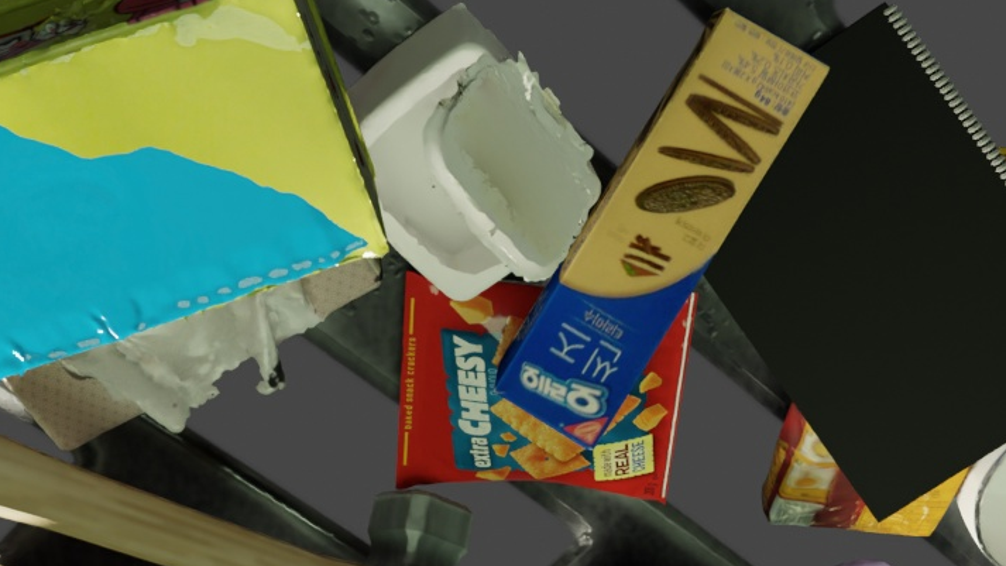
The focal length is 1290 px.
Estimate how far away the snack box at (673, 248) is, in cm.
59.9
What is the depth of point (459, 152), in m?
0.513
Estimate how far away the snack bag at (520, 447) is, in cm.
66.6
